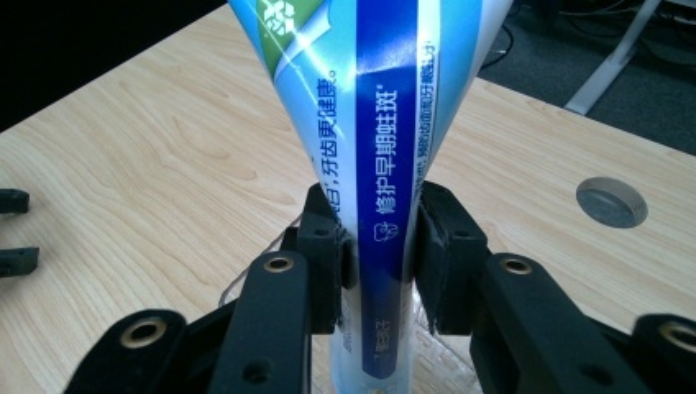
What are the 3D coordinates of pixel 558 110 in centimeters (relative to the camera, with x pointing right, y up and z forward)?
(20.4, 8.3, 34.2)

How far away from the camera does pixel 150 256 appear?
289 mm

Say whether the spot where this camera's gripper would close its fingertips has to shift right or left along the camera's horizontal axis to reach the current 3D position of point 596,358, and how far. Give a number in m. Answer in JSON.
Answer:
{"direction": "right", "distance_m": 0.026}

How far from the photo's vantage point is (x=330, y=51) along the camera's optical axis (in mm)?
66

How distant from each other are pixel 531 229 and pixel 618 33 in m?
1.642

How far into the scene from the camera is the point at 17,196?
0.317 metres

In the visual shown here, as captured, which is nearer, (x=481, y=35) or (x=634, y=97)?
(x=481, y=35)

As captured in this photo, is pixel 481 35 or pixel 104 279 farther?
pixel 104 279

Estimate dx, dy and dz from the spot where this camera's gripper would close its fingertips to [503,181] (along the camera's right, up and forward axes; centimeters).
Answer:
(12.2, 1.9, 18.7)

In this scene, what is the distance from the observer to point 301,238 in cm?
7.6

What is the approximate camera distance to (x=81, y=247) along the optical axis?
302 millimetres

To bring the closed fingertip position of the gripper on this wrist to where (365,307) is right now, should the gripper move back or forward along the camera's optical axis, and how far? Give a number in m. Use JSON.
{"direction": "back", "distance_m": 0.022}

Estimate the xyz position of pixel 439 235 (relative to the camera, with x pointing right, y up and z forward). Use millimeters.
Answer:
(21, -9, 80)

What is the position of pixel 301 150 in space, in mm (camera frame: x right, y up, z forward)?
(-44, 45, 342)

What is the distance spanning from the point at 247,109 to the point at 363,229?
0.339 m

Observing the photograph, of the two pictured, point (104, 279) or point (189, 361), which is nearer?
point (189, 361)

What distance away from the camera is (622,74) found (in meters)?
1.288

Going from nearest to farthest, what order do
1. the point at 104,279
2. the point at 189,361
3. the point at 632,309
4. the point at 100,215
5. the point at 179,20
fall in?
the point at 189,361, the point at 632,309, the point at 104,279, the point at 100,215, the point at 179,20

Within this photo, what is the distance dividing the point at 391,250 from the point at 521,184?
9.89 inches

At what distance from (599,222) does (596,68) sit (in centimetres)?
137.3

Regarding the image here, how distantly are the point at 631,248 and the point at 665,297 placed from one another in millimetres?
37

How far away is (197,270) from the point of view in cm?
27.8

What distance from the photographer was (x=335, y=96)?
0.227 feet

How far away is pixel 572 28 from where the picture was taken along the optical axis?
1474 mm

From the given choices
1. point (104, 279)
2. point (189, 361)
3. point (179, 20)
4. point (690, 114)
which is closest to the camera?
point (189, 361)

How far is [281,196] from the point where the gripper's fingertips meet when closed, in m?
0.210
